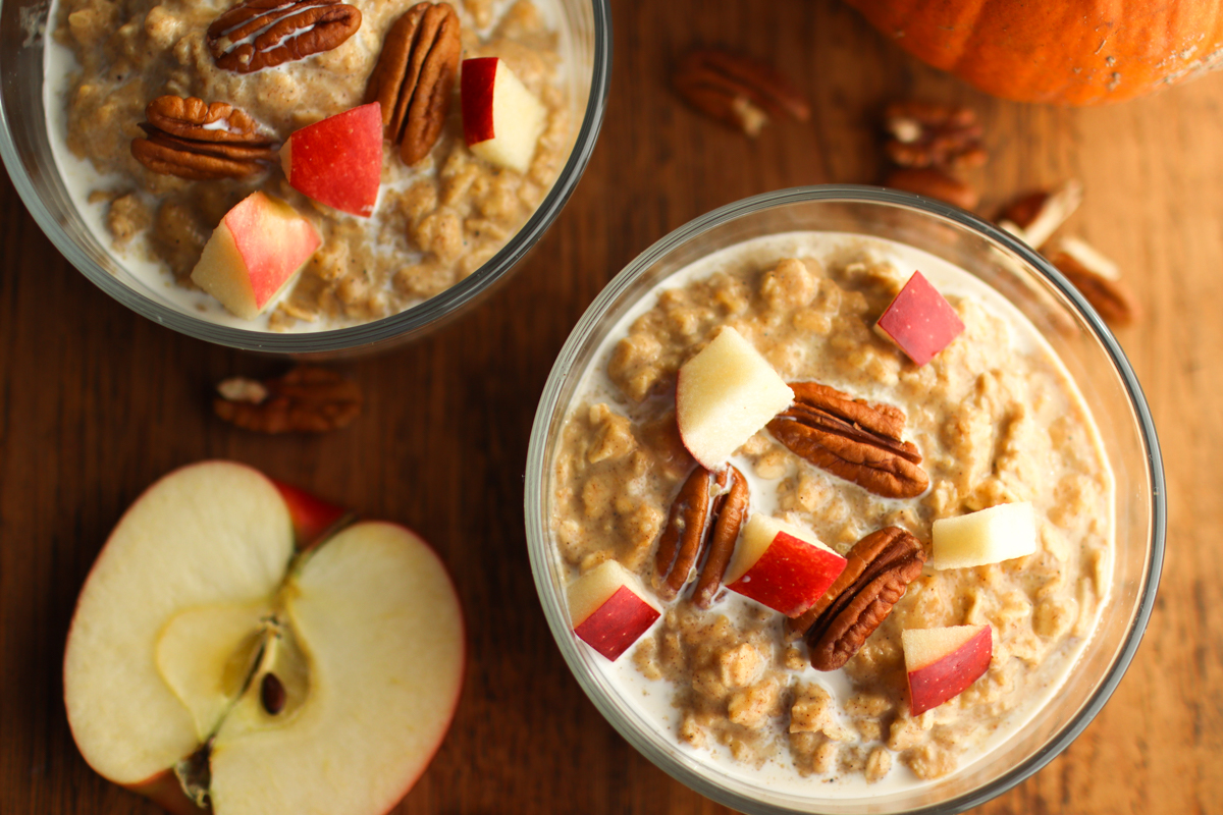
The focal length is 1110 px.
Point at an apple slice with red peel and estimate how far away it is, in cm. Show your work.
Position in the image: (726, 397)
Edge pixels: (697, 459), (751, 343)
Span in pixels = √((751 − 697)² + (459 − 343)²) = 128 px
True span ≈ 2.4 cm
Depth = focal length × true span / span in pixels = 1110 × 2.4 / 128 = 20.8 cm
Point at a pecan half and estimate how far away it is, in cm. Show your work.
Position in the image: (851, 440)
Edge pixels: (790, 408), (928, 483)
Span in pixels = √((928 − 790)² + (483 − 408)²) = 157 px
True span ≈ 3.0 cm
Depth = focal length × true span / span in pixels = 1110 × 3.0 / 157 = 21.2 cm
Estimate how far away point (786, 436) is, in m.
0.214
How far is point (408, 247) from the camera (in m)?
0.230
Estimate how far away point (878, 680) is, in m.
0.214
